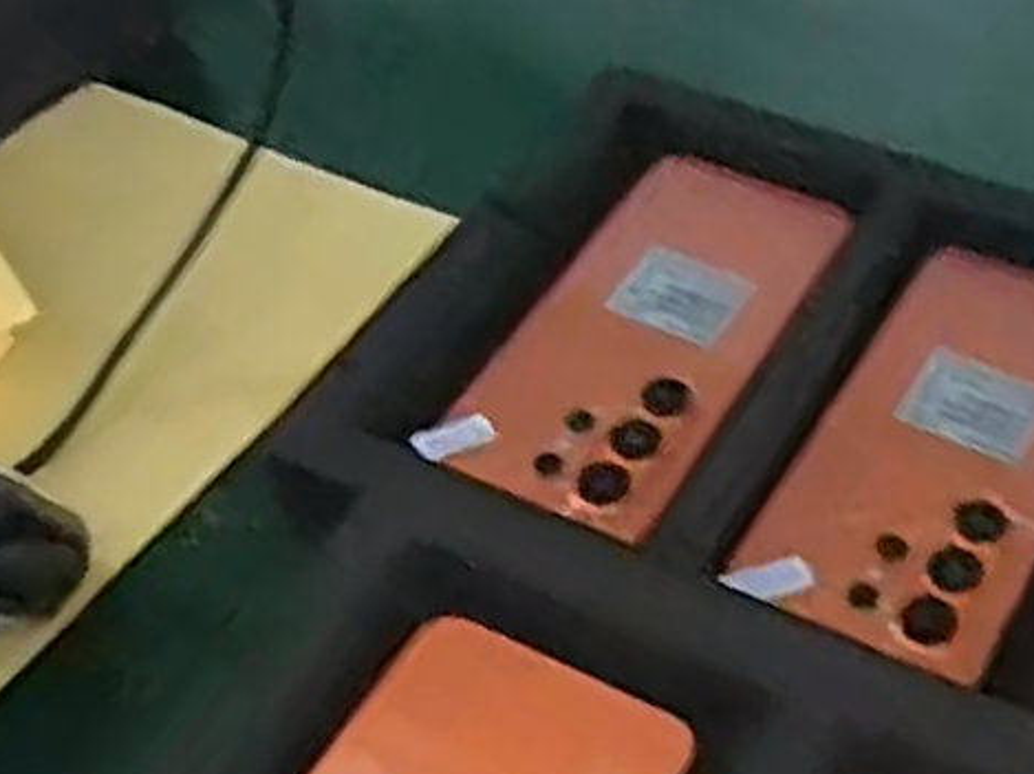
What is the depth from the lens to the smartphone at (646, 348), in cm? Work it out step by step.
Edge pixels: (742, 173), (523, 501)
Physical size parallel to the image plane ≈ 13.1 cm
Size in the image = √((742 - 523)² + (501 - 173)²) = 394 px
Focal length ≈ 1500 px
Distance from the camera = focal length · physical size / size in the image = 1500 · 13.1 / 394 = 49.9 cm
